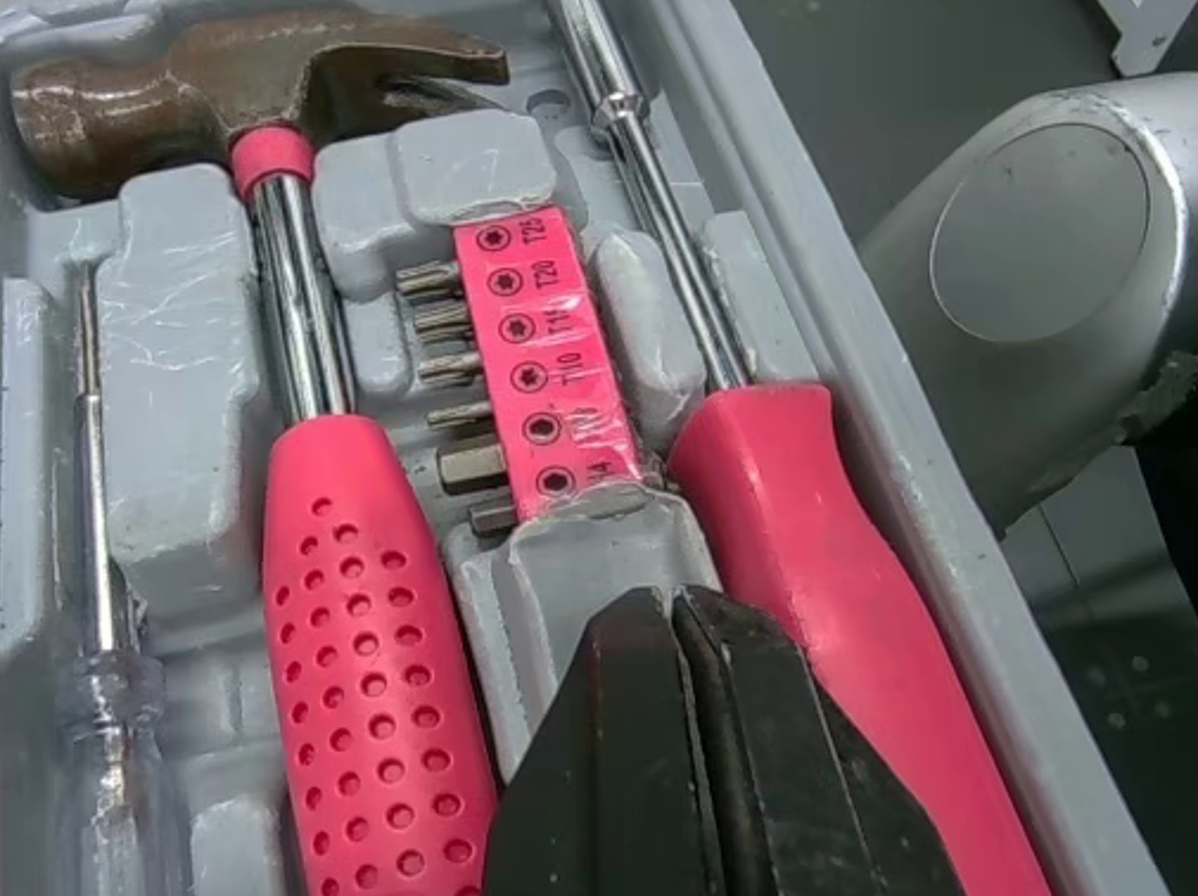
Input: Does the bit holder at 513,347 have a width larger than 30 mm? True or false?
Output: False.
Input: What's the as-the-crow-flies distance from the pink-handled screwdriver at 821,593 to the bit holder at 513,347? (in millimeters)
Output: 49 mm.
Input: What's the distance to the pink-handled screwdriver at 821,593 from the camera position? (in millimeters)
Output: 101 mm.
